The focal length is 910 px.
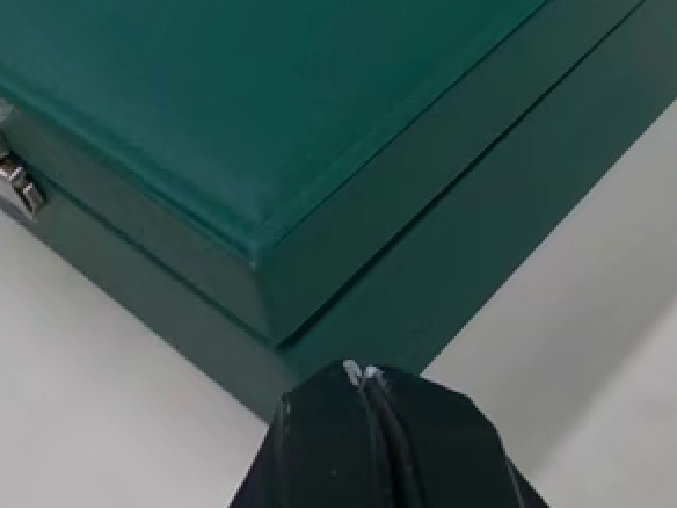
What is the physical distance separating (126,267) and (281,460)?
0.14 meters

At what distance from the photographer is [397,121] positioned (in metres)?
0.16

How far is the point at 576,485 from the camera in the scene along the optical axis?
194mm

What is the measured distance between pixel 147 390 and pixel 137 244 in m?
0.06

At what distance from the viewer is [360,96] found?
0.542 feet

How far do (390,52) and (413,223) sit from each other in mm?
32

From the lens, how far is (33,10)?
20.1 centimetres

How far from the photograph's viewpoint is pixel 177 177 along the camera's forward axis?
159mm

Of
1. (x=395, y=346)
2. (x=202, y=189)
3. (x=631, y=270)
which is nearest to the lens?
(x=202, y=189)

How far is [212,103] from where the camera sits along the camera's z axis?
170 mm

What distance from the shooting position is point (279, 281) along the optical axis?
153mm

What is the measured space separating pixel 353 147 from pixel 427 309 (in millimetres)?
54

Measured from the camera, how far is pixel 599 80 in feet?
0.69

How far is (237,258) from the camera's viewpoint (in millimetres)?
149

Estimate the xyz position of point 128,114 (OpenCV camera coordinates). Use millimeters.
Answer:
(-40, -26, 172)

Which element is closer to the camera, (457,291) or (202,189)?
(202,189)

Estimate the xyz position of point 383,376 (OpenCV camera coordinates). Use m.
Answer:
(0.004, 0.012, 0.088)

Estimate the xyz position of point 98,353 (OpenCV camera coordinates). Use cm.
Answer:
(-6.4, 2.7, 23.8)

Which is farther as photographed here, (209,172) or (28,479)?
(28,479)

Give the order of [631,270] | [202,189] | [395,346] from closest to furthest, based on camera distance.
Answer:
1. [202,189]
2. [395,346]
3. [631,270]

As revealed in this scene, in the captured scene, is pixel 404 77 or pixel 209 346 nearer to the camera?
pixel 404 77

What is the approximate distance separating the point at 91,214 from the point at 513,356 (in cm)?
10.2

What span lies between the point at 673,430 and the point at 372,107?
10.0 centimetres
